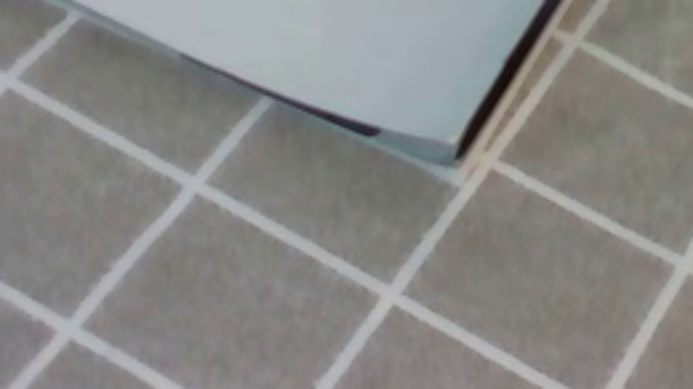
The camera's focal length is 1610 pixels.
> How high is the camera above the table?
29.4 centimetres
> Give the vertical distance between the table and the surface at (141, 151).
0.0 centimetres
